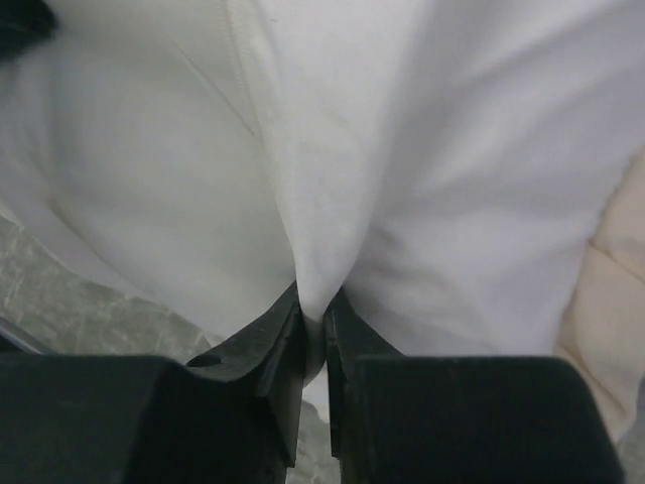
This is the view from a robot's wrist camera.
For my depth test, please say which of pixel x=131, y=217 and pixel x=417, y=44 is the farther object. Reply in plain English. Pixel x=131, y=217, by depth.
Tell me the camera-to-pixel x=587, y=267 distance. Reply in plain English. It's about 178mm away.
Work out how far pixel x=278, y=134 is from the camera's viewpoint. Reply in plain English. That's 164mm.
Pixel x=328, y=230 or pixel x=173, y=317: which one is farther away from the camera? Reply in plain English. Pixel x=173, y=317 is deeper.
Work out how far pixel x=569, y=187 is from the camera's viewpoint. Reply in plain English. The camera is 164mm from pixel x=569, y=187.
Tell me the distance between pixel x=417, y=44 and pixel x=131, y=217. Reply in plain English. Looks like 163mm.
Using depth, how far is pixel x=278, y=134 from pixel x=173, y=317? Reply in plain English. Just about 229mm.
